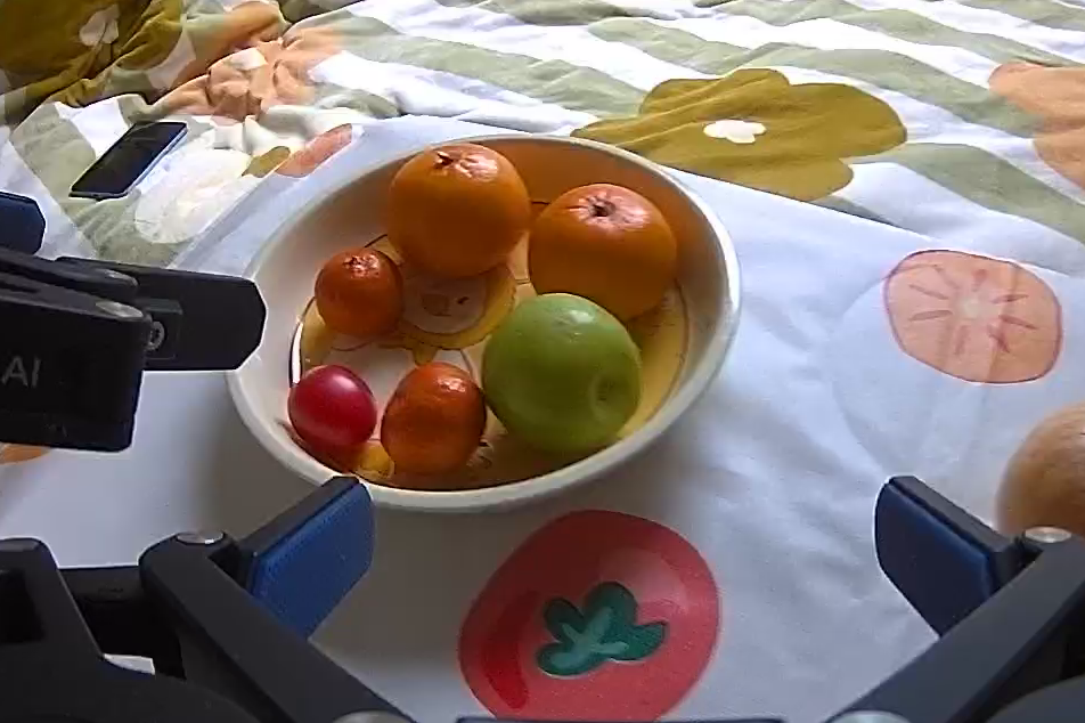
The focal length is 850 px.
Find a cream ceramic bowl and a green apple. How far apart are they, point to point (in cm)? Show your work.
Cream ceramic bowl: at (552, 163), depth: about 38.0 cm
Green apple: at (559, 374), depth: about 26.8 cm
Gap across the image: about 8.4 cm
Depth gap = 38.0 - 26.8 = 11.2 cm
Distance = sqrt(gap across the image^2 + depth gap^2) = sqrt(8.4^2 + 11.2^2) = 14.0 cm
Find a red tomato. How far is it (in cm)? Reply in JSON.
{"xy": [596, 622], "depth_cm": 25.2}
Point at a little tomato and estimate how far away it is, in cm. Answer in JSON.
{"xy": [331, 400], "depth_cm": 27.7}
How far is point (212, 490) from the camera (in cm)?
29.1
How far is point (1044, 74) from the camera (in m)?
0.81
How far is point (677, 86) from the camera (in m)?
0.85
